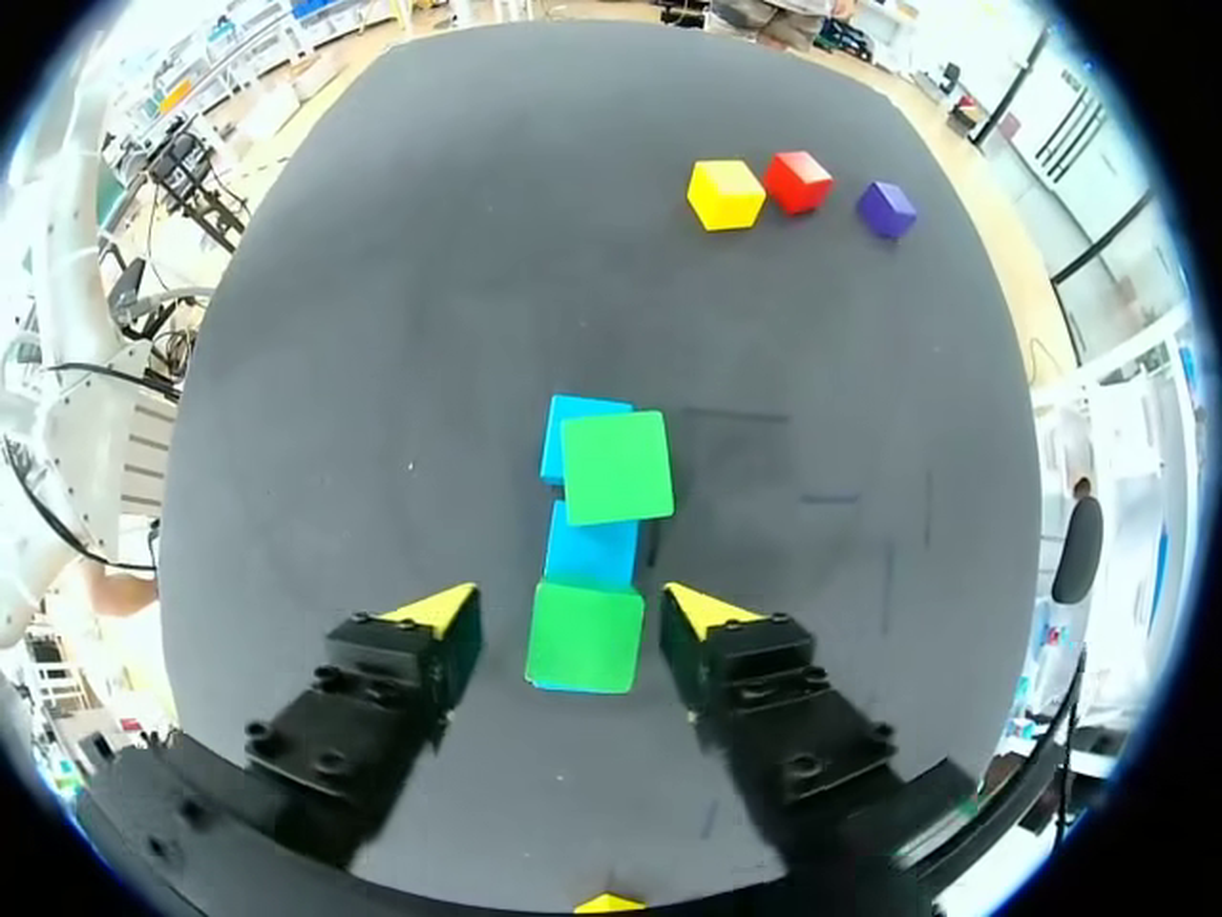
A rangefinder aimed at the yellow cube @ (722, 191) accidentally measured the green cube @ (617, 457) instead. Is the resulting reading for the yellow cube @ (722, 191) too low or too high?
Too low.
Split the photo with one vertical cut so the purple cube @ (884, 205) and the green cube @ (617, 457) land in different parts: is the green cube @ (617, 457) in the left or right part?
Left.
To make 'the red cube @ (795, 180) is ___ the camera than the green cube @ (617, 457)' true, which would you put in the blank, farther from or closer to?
Farther from.
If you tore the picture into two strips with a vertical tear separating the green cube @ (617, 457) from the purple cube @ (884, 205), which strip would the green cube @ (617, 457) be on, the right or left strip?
Left.
